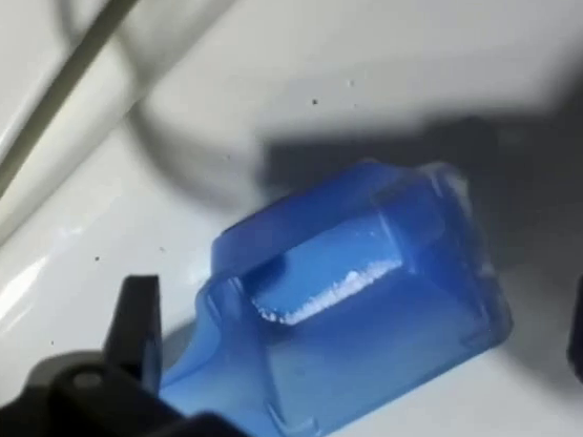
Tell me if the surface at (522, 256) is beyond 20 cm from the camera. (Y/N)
Y
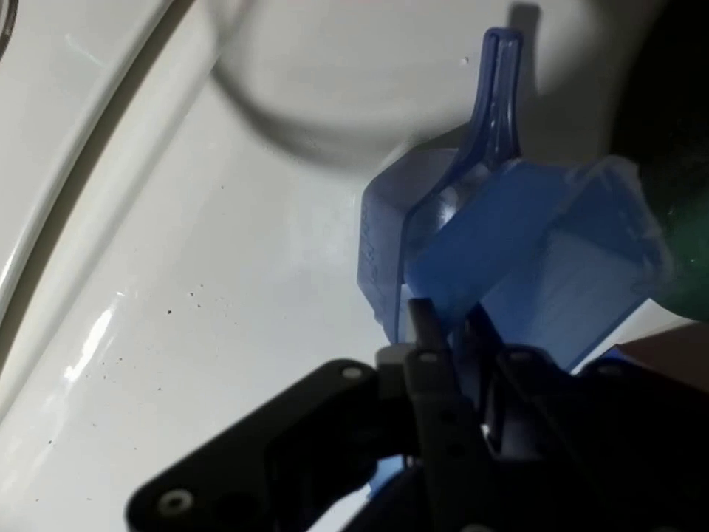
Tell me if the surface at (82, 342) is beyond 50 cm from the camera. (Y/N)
N
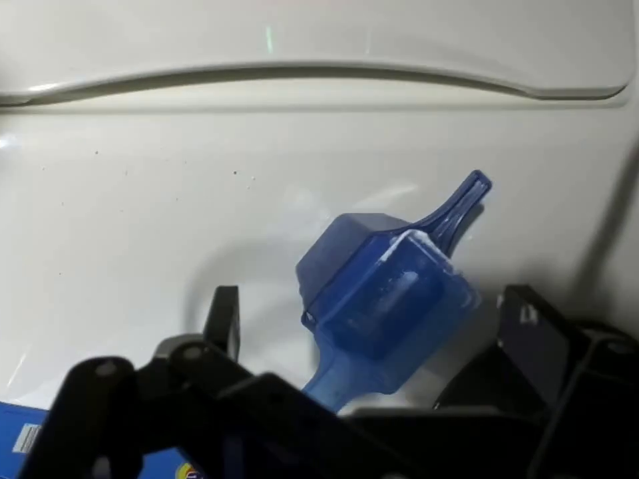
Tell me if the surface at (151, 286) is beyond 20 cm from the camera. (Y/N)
Y
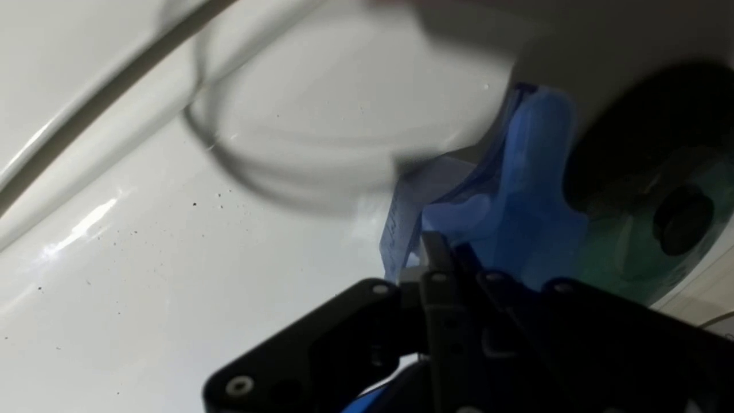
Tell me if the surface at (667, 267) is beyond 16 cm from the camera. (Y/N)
Y
